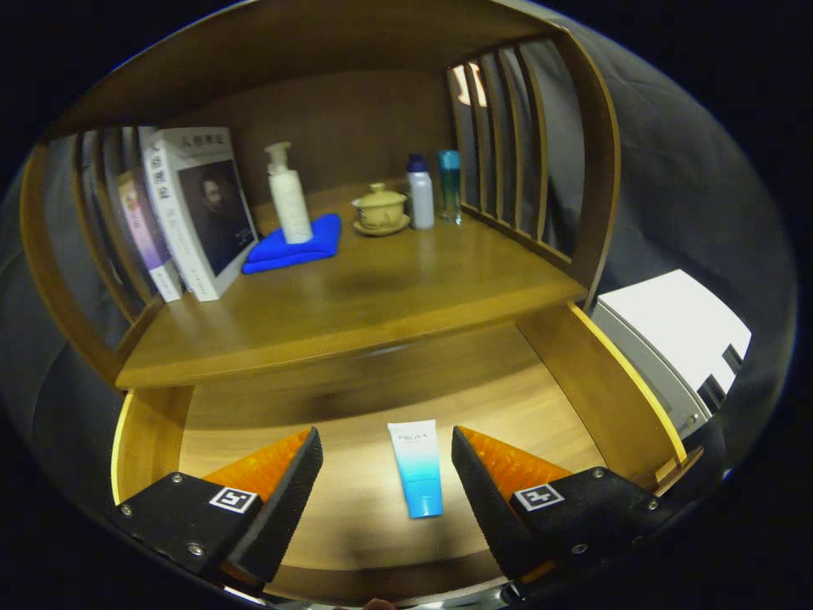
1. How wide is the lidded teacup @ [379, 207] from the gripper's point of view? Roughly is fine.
67 millimetres
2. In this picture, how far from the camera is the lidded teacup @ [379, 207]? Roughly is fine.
354 millimetres
